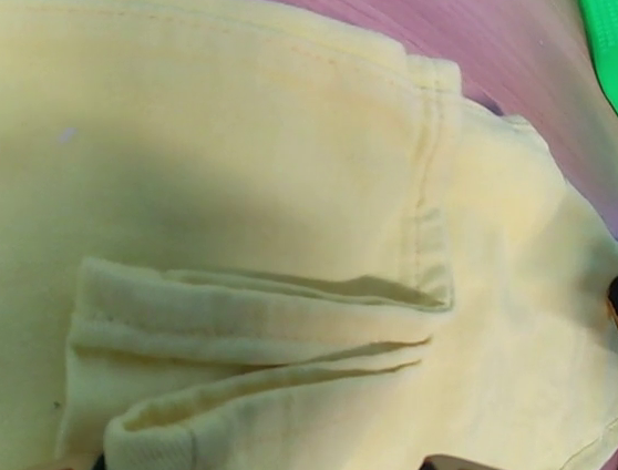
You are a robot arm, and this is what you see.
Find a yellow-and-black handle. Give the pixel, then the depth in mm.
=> There isn't a yellow-and-black handle in this view.
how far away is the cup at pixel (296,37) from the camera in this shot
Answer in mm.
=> The camera can't see the cup from here.
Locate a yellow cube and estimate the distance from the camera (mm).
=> No yellow cube in view, so I can't say.
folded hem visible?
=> yep
